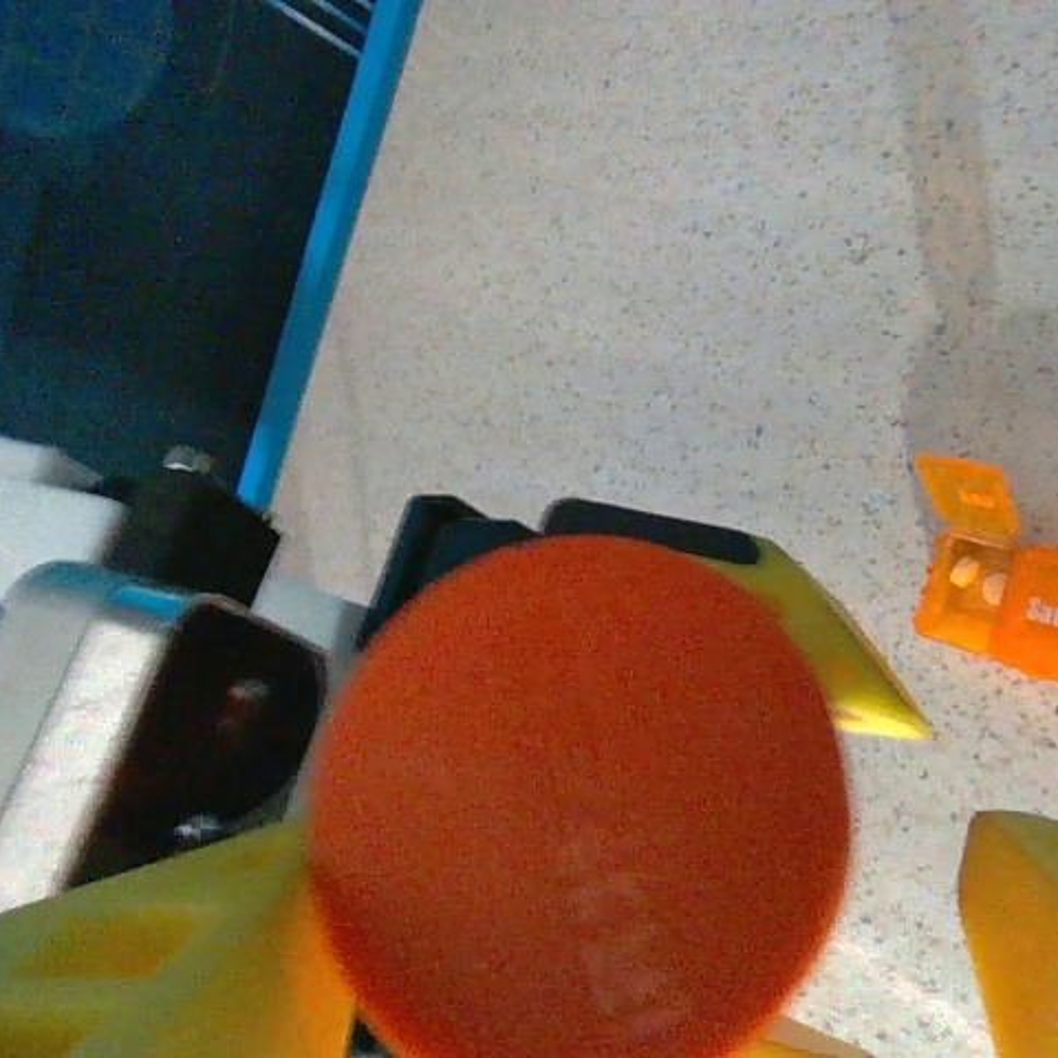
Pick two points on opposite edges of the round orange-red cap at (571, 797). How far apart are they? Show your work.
Physical size ~ 4.7 cm
Opposite edges: (314, 797), (845, 797)
Apparent size = 845 - 314 = 531 px
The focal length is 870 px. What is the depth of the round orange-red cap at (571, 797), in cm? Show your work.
Depth = focal length * physical size / apparent size = 870 * 4.7 / 531 = 7.7 cm
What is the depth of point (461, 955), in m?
0.070
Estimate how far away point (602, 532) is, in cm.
15.2
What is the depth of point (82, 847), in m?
0.089
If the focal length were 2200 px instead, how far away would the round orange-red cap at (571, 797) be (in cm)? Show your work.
Depth = focal length * physical size / apparent size = 2200 * 4.7 / 531 = 19.5 cm
